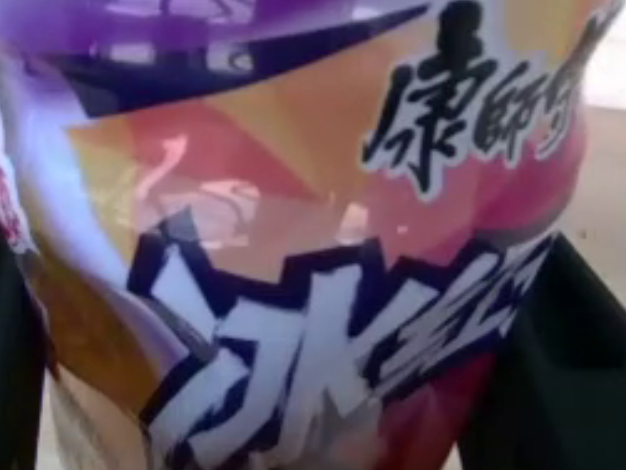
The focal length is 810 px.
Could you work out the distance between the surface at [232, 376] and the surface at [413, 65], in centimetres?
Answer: 3.3 centimetres.
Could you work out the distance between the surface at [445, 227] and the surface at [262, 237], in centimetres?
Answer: 1.6 centimetres.
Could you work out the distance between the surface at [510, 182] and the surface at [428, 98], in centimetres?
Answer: 1.4 centimetres.
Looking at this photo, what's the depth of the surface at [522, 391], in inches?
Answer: 3.5 inches.
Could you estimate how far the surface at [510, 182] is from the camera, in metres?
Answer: 0.073 metres.
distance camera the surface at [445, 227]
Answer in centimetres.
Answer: 7.2 centimetres.
